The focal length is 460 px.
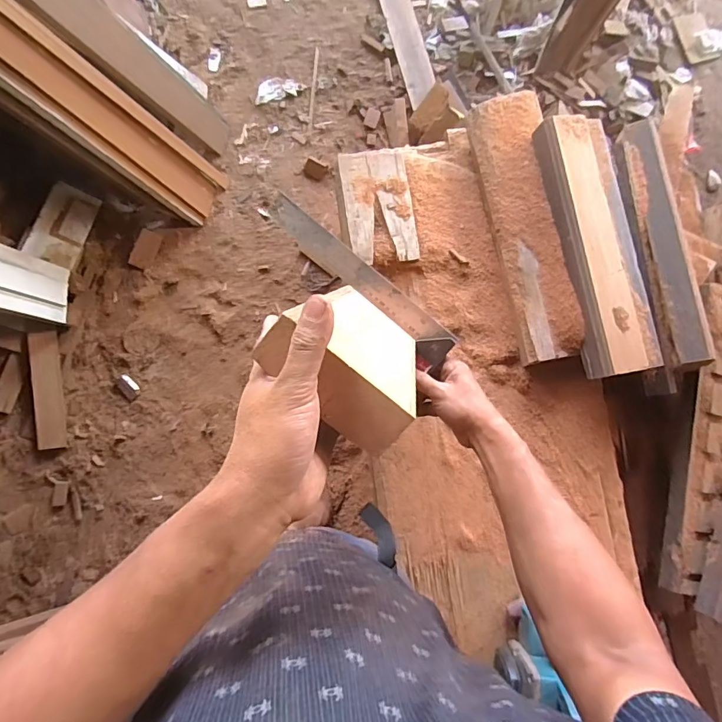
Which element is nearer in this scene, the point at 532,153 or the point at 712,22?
the point at 532,153

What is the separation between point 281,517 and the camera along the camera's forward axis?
283 millimetres

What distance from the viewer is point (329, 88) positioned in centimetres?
149.1

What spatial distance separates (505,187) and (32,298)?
116.9 centimetres

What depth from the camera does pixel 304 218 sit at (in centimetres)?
60.1

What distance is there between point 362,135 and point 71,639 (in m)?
1.532

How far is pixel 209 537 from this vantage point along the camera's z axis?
0.264 m

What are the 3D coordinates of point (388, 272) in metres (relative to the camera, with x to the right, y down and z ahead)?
(0.048, -0.153, 0.803)

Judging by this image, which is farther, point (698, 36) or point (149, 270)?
point (698, 36)

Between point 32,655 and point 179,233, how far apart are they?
1.311 m

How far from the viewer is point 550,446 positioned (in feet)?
2.559

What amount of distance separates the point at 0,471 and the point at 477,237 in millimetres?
1401

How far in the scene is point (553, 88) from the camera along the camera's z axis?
1.494 metres

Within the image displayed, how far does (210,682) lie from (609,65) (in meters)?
1.912

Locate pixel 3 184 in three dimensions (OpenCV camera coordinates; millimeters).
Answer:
(-958, -472, 1235)

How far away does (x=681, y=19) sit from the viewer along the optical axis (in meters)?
1.689

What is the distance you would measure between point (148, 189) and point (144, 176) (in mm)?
35

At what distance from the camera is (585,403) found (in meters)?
0.793

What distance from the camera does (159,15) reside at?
1.446 m

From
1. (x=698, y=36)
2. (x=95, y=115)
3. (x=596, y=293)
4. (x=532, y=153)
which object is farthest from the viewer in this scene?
(x=698, y=36)

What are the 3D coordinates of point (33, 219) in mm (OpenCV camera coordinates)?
(-939, -407, 1324)

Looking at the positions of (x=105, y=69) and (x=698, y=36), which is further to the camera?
(x=698, y=36)

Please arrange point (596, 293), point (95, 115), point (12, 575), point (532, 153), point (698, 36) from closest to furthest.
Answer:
point (596, 293) < point (532, 153) < point (95, 115) < point (12, 575) < point (698, 36)
